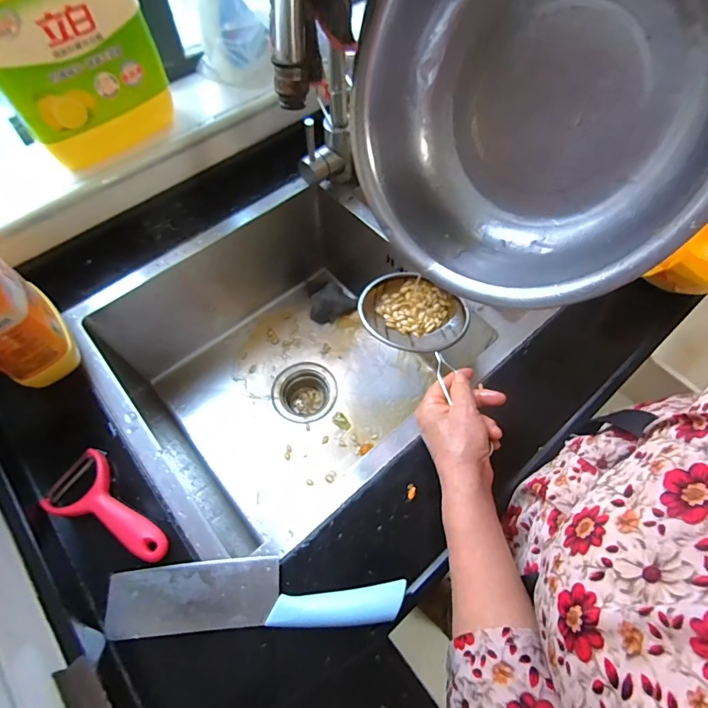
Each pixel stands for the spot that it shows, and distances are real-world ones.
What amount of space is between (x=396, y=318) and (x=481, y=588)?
0.315 m

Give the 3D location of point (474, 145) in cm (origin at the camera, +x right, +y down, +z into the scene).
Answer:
(13.7, -23.7, 47.3)

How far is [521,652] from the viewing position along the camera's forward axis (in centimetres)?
28.3

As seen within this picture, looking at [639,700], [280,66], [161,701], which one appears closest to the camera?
[639,700]

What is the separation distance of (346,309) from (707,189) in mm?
539

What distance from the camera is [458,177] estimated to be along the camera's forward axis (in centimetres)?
49.1

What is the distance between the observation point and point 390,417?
68.4cm

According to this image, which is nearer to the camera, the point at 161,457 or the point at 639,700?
the point at 639,700

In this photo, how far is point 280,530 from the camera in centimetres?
60.5

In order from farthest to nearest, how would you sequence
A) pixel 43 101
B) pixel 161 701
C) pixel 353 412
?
pixel 353 412 > pixel 43 101 > pixel 161 701

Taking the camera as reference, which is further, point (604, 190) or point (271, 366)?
point (271, 366)

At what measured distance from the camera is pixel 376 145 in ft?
1.497

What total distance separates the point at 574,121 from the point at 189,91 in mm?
555

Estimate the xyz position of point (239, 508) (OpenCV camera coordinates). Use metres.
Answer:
(-0.171, 0.231, 0.621)

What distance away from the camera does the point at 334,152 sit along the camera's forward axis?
60.7cm

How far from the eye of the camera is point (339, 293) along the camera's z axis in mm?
769

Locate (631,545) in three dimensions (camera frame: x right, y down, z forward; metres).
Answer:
(0.144, 0.099, 0.216)

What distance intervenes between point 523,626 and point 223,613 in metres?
0.259

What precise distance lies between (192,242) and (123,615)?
1.499ft

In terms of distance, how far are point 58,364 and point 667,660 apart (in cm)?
55.9

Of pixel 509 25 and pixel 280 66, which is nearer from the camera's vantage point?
pixel 280 66

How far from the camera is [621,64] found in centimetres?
36.7

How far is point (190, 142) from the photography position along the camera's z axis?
1.913 feet
